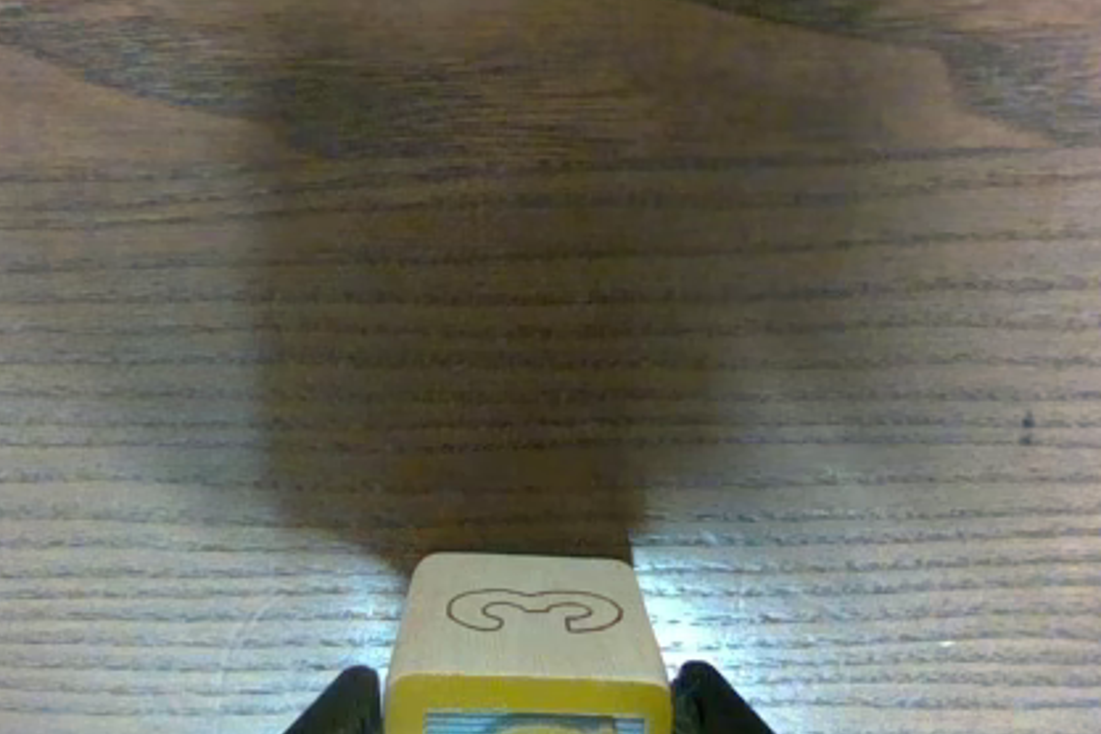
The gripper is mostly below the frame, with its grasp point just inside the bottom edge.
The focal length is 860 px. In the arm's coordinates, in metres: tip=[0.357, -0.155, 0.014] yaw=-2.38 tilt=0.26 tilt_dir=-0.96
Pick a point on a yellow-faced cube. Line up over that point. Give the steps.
Yellow-faced cube: pixel (526, 698)
Spot straight below the gripper: (505, 717)
Offset right in the picture ≈ 0.001 m
Offset up in the picture ≈ 0.007 m
Picture right, in the arm's axes = (cos(yaw), sin(yaw)) = (cos(-2.38), sin(-2.38)) = (-0.724, -0.690)
Picture up, in the arm's axes = (-sin(yaw), cos(yaw)) = (0.690, -0.724)
Move = offset right × picture right + offset up × picture up = 0.001 × (-0.724, -0.690) + 0.007 × (0.690, -0.724) = (0.004, -0.006) m
Goal = tip + move = (0.357, -0.155) + (0.004, -0.006) = (0.361, -0.161) m
Distance to move = √(0.004² + (-0.006)²) = 0.007 m
Already lined up (within 0.02 m)? 0.007 < 0.02, so yes
